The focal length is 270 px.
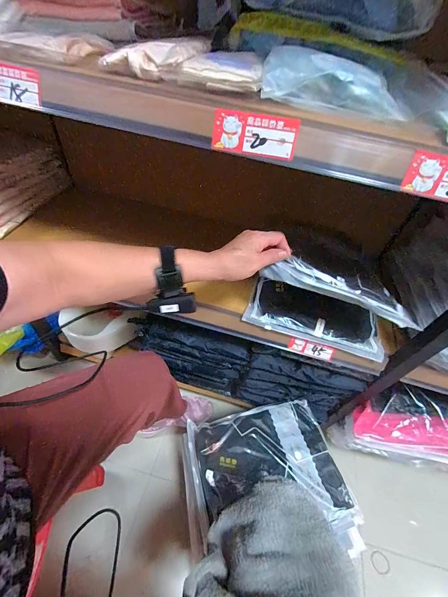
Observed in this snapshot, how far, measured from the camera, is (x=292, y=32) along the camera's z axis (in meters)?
0.340

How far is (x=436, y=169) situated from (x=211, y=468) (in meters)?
0.619

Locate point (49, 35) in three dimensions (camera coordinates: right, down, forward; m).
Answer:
(-0.204, -0.307, 0.312)

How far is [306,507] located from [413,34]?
601 mm

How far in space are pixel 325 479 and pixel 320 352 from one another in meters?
0.304

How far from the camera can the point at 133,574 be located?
65.0 cm

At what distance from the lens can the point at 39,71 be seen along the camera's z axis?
11.99 inches

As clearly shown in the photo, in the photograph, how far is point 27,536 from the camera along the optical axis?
12.68 inches

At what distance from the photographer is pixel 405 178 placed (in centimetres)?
27.6

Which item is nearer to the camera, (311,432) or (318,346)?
(318,346)

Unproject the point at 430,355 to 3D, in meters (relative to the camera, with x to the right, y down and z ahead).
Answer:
(0.356, 0.098, 0.461)

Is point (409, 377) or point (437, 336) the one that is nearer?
point (437, 336)

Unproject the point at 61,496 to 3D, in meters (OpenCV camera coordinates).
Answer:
(-0.253, 0.308, 0.414)

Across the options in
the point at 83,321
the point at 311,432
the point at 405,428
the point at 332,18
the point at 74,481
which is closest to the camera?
the point at 332,18

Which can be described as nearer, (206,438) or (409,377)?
(409,377)

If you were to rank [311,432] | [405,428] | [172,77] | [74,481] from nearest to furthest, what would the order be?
[172,77], [74,481], [405,428], [311,432]

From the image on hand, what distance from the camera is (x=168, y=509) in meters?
0.739

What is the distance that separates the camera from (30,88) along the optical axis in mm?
309

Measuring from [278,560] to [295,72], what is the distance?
1.770ft

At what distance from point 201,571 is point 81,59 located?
610 mm

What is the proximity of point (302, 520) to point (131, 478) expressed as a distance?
608 millimetres

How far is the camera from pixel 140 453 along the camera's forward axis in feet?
2.633

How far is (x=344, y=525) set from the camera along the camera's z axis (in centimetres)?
56.5
